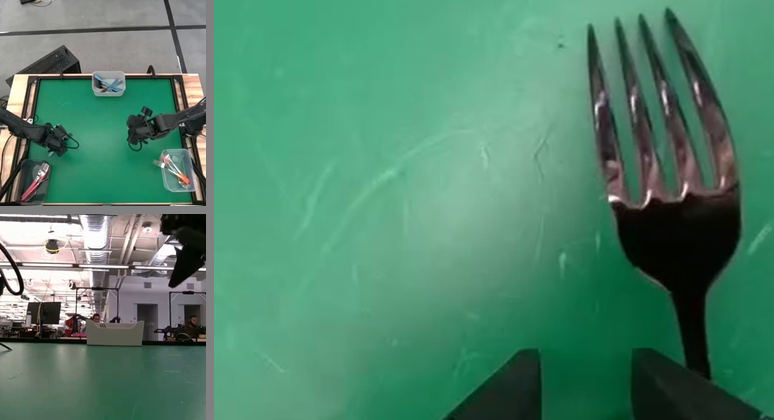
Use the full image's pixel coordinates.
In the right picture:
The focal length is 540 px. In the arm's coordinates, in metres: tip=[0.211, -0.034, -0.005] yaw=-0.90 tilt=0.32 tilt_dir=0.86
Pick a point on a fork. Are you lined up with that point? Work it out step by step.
Fork: pixel (679, 238)
Going straight down, the gripper lands at: (586, 373)
Error right in the picture ≈ 0.019 m
Error up in the picture ≈ 0.027 m
Picture right, in the arm's axes = (cos(yaw), sin(yaw)) = (cos(-0.90), sin(-0.90)) = (0.622, -0.783)
Picture up, in the arm's axes = (-sin(yaw), cos(yaw)) = (0.783, 0.622)
Move = error right * picture right + error up * picture up = 0.019 * (0.622, -0.783) + 0.027 * (0.783, 0.622) = (0.033, 0.002) m
Goal = tip + move = (0.211, -0.034) + (0.033, 0.002) = (0.244, -0.032) m
Length of the move = sqrt(0.033^2 + 0.002^2) = 0.033 m
Lined up (within 0.02 m)? 0.033 >= 0.02, so no
